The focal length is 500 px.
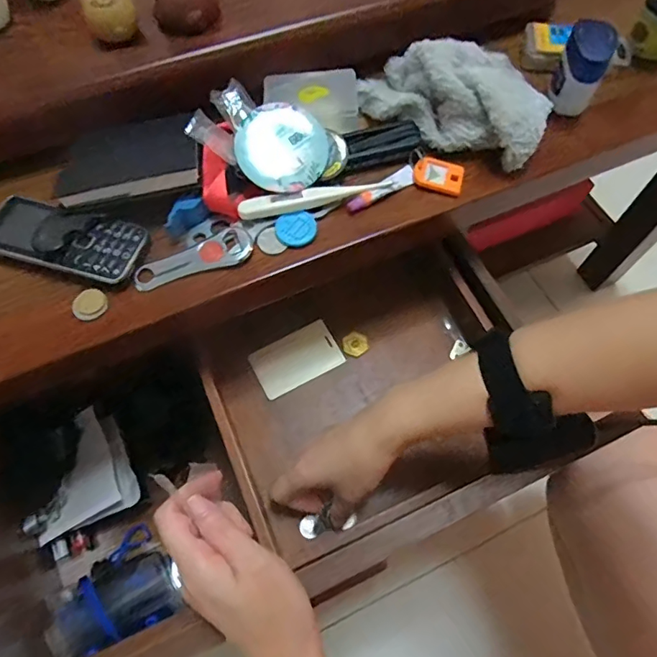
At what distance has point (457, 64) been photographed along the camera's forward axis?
394 millimetres

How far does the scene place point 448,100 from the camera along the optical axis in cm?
39.7

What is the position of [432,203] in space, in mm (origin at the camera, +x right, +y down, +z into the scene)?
(84, -101, 403)

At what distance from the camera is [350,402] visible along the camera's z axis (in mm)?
494

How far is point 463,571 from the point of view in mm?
651

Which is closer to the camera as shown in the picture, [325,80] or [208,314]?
[325,80]

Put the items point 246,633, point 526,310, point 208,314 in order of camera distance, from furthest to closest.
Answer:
1. point 526,310
2. point 208,314
3. point 246,633

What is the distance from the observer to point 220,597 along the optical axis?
26.9 cm

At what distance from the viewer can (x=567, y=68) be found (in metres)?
0.41

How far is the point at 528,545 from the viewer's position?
0.64m

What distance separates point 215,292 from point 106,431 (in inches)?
10.60

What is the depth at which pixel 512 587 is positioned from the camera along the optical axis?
25.01 inches

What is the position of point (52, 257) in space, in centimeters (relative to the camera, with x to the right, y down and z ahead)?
(-19.9, -5.1, 35.7)

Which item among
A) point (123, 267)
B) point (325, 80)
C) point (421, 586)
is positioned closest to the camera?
point (123, 267)

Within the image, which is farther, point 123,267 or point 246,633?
point 123,267

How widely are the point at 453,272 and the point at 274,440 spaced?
0.24 metres

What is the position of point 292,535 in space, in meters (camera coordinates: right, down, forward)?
(-0.031, 0.178, 0.426)

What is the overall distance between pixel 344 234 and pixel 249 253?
0.252 ft

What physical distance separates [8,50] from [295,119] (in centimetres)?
26.8

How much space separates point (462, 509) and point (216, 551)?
0.561 feet

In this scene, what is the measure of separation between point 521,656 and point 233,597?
1.702 feet

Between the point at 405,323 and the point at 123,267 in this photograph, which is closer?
the point at 123,267

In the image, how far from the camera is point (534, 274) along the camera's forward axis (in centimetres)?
90.9
